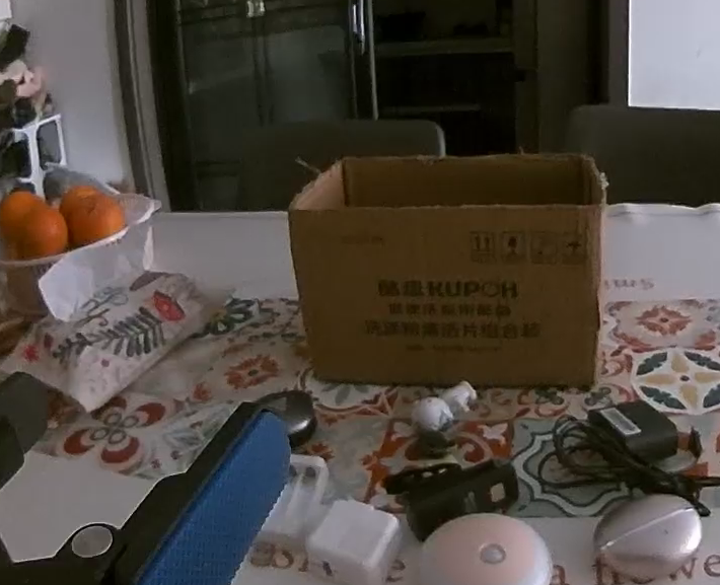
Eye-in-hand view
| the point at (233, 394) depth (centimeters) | 52.5 |
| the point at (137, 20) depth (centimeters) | 181.9 |
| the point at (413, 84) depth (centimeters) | 189.6 |
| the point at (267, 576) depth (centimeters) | 34.7 |
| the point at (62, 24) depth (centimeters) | 186.6 |
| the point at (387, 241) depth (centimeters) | 44.4 |
